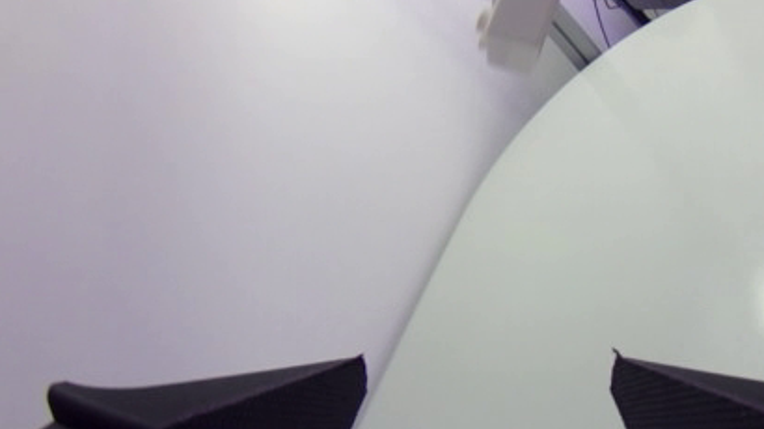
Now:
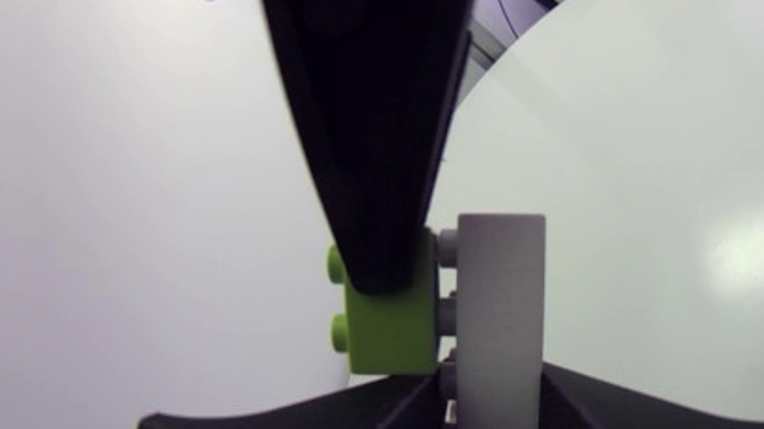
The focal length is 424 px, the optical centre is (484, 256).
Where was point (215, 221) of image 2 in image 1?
[295, 163]
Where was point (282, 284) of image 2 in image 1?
[348, 237]
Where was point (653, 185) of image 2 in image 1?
[728, 196]
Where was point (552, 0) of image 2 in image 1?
[646, 18]
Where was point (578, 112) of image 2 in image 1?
[664, 123]
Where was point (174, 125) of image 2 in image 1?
[270, 67]
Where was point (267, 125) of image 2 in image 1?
[360, 86]
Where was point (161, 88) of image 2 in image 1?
[262, 30]
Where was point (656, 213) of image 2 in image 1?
[728, 221]
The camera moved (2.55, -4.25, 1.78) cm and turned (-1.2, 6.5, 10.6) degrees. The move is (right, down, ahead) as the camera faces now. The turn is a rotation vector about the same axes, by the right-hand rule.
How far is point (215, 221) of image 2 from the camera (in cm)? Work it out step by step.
In image 1: (295, 163)
Lens distortion: too large to triangulate
Depth ≈ 59.0 cm
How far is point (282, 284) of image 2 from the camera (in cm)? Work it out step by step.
In image 1: (348, 237)
Lens distortion: too large to triangulate
Depth ≈ 65.3 cm
